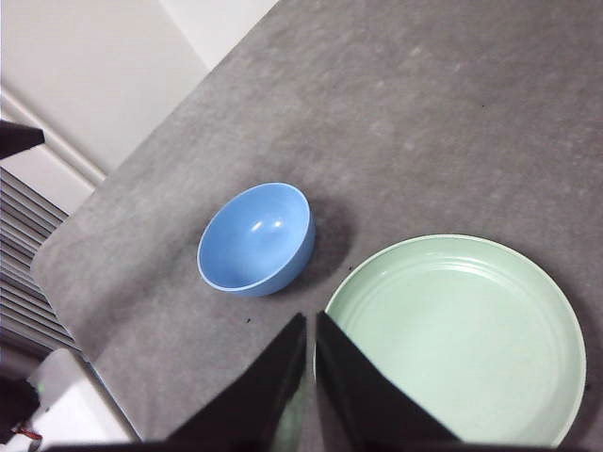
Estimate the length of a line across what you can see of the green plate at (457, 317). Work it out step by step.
Actual span ≈ 18.7 cm
Edge pixels: (378, 253), (575, 414)
Span in pixels = √((575 − 378)² + (414 − 253)²) = 254 px
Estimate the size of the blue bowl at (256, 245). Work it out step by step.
Actual span ≈ 13.0 cm
Edge pixels: (214, 287), (304, 197)
Span in pixels = √((304 − 214)² + (287 − 197)²) = 127 px
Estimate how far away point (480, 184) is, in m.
0.423
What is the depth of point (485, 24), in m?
0.564
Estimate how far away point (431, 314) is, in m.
0.362
